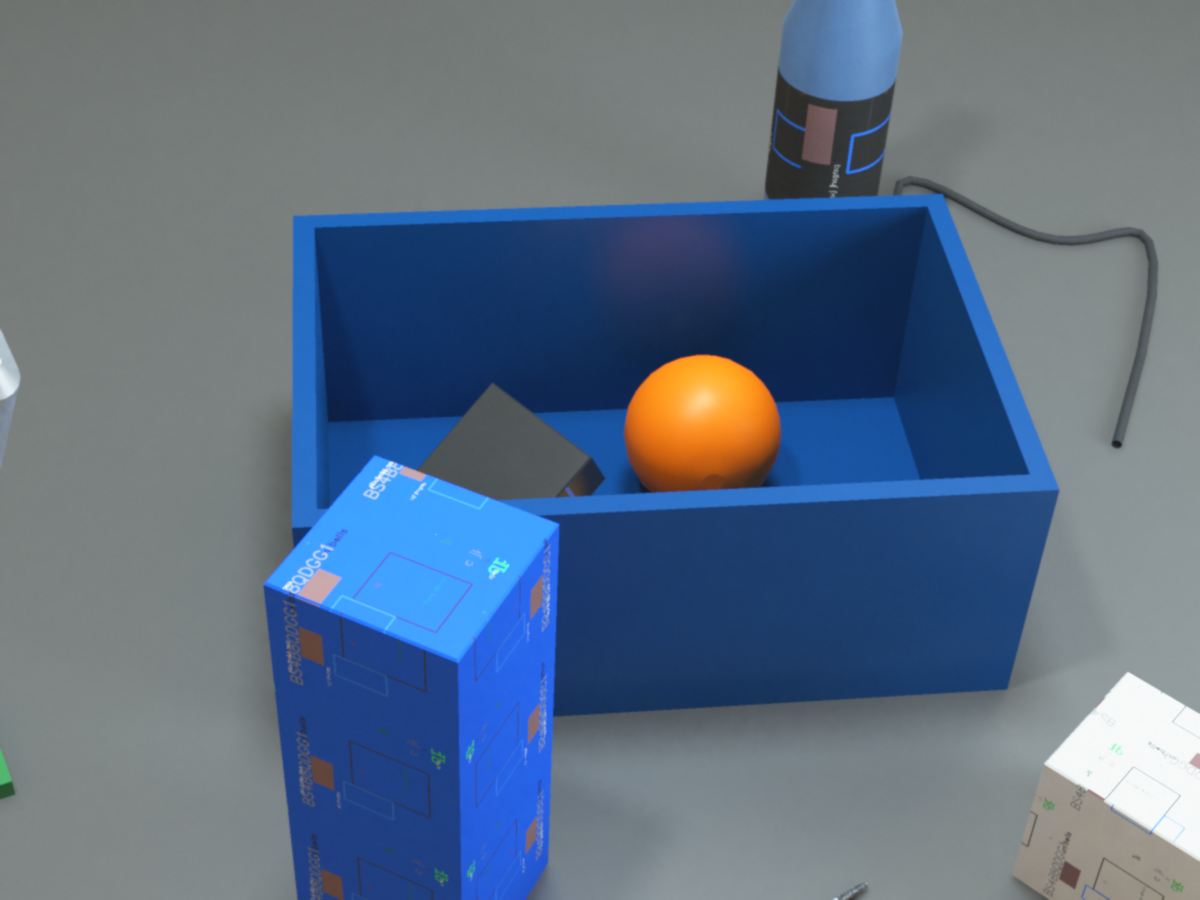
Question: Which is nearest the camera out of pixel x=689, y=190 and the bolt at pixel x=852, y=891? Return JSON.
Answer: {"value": "bolt at pixel x=852, y=891"}

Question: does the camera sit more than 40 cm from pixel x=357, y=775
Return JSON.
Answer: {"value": true}

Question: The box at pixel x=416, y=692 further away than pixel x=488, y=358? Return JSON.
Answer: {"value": false}

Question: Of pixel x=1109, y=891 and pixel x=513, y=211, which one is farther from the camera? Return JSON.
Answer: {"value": "pixel x=513, y=211"}

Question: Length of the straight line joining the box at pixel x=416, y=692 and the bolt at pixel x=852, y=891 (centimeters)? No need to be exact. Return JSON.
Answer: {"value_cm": 24}

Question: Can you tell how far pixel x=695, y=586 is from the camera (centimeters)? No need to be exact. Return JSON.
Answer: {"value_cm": 82}

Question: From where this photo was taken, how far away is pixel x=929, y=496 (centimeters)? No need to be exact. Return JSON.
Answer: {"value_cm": 80}

